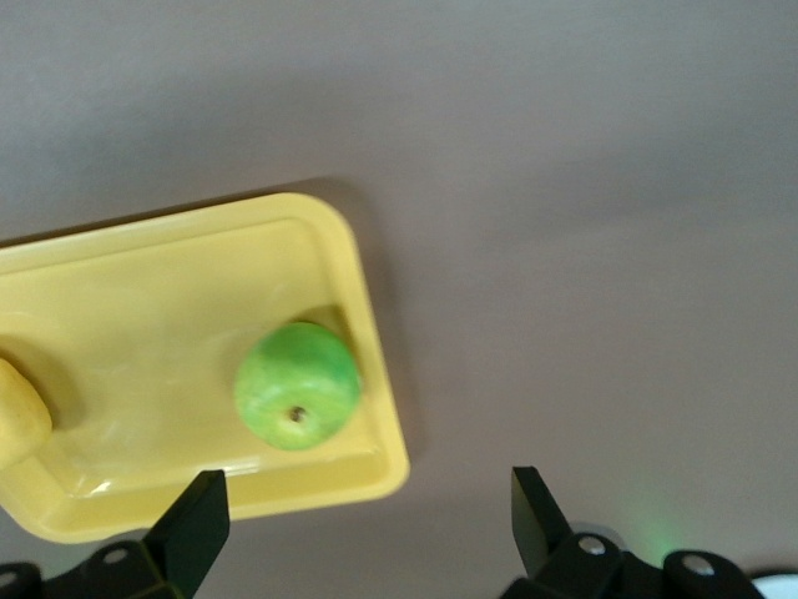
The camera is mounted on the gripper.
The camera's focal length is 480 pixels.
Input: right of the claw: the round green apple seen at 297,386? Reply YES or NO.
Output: NO
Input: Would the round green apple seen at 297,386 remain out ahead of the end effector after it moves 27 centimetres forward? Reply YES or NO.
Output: NO
